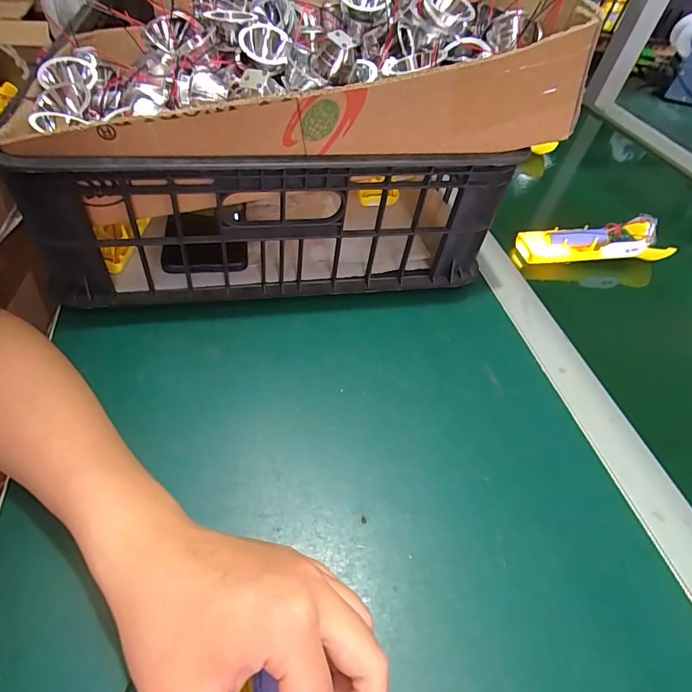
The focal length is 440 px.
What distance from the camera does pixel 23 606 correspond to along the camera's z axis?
239mm

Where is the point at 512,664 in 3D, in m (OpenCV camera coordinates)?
(0.087, 0.168, 0.256)

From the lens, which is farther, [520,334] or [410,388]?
[520,334]

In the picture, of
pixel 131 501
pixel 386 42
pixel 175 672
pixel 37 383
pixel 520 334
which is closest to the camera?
pixel 175 672

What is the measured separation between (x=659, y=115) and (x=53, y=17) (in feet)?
4.717

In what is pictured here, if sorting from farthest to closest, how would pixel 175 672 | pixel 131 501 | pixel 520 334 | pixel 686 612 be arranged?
pixel 520 334, pixel 686 612, pixel 131 501, pixel 175 672

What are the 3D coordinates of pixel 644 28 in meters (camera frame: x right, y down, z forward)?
(0.469, -0.503, 0.696)

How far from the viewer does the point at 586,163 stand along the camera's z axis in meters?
1.105

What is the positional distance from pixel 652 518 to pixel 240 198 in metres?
0.366

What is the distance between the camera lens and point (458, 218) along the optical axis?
0.380 metres

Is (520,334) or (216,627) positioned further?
(520,334)

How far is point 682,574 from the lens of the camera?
0.982 ft

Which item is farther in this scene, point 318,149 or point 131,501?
point 318,149

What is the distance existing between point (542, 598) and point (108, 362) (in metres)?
0.333

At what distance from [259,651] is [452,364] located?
0.846 ft

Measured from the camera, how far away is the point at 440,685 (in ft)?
0.806

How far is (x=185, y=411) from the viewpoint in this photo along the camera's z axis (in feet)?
1.058

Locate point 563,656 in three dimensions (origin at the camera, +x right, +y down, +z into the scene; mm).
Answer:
(116, 167, 262)

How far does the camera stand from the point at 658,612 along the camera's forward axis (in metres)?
0.283

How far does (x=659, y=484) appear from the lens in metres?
0.336

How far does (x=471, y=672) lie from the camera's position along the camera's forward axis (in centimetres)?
25.1

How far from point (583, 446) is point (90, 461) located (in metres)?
0.333

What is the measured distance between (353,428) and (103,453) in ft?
0.551
